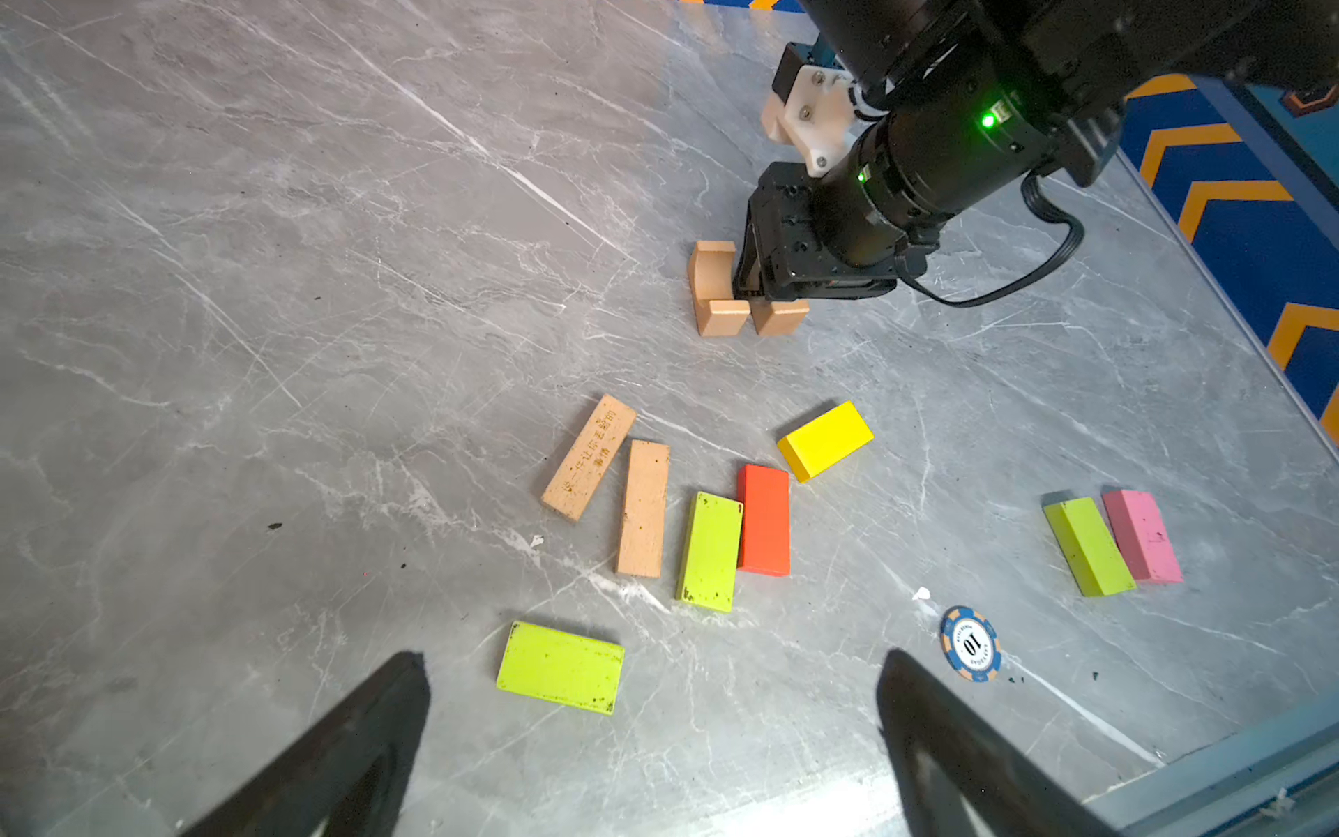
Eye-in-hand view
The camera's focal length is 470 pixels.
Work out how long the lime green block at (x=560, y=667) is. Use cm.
5.9
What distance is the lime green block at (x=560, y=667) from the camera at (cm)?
23.9
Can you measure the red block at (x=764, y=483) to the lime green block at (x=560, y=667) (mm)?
153
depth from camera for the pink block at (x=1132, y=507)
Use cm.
34.5
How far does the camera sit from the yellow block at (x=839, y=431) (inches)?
12.7
